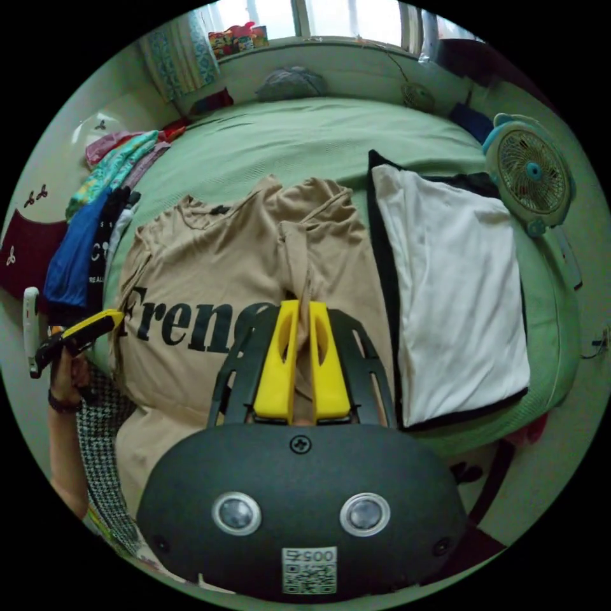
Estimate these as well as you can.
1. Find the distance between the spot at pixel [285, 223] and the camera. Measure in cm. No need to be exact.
Around 23 centimeters.
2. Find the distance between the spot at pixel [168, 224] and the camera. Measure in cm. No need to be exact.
Around 28 centimeters.
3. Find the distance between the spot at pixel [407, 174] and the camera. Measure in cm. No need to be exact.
Around 18 centimeters.
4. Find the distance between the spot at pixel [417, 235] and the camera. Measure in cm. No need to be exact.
Around 17 centimeters.
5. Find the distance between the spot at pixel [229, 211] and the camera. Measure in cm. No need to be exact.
Around 25 centimeters.
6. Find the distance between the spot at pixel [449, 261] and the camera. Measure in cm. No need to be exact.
Around 16 centimeters.
